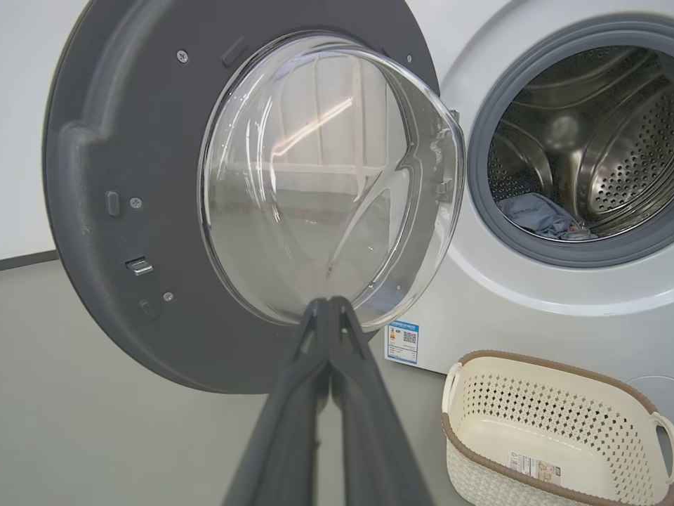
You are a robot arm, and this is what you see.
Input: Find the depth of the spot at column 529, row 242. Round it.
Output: The distance between the camera and the spot at column 529, row 242 comes out to 52 centimetres.
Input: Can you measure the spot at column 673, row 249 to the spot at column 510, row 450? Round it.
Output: As the crow flies, the spot at column 673, row 249 to the spot at column 510, row 450 is 39 centimetres.
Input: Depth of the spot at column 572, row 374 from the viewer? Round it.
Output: From the lens, the spot at column 572, row 374 is about 53 centimetres away.
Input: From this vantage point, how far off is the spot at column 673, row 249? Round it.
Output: The camera depth at the spot at column 673, row 249 is 45 centimetres.
